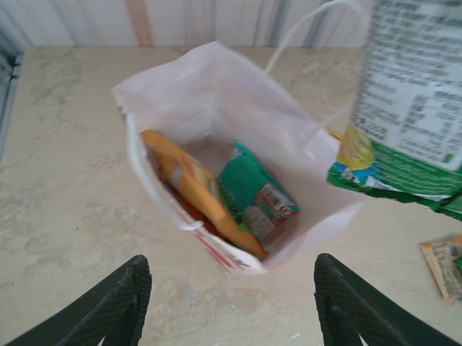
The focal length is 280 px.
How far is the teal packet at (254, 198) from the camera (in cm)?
41.0
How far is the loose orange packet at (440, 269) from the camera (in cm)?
48.4
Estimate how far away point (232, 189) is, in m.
0.426
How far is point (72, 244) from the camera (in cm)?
45.4
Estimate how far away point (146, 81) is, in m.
0.261
